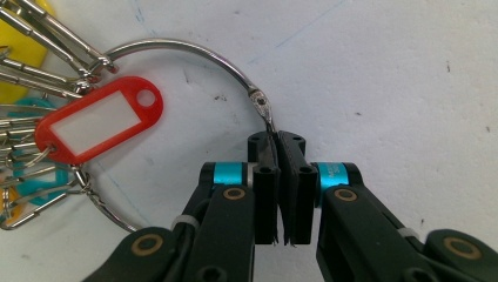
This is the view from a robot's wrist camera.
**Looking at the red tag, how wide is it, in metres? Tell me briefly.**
About 0.021 m across.

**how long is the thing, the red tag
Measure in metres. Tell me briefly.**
Probably 0.049 m.

